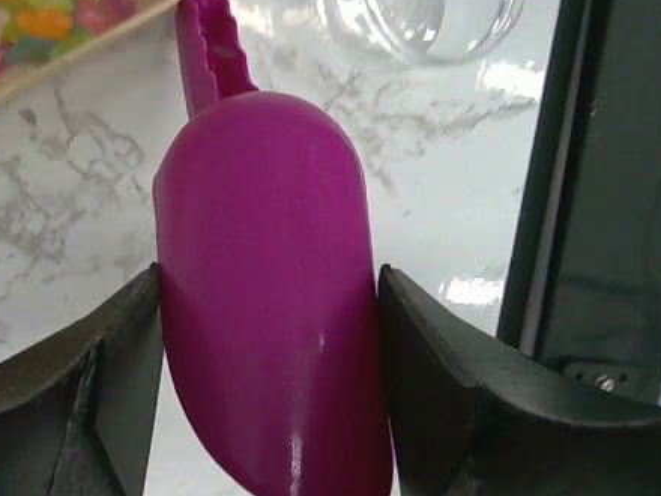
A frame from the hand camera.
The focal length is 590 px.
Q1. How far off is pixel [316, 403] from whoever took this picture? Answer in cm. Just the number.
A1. 12.4

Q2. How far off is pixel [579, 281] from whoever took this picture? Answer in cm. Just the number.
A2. 40.6

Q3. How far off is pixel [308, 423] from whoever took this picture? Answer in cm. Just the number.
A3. 12.2

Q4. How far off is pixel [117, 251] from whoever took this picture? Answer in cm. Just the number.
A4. 27.9

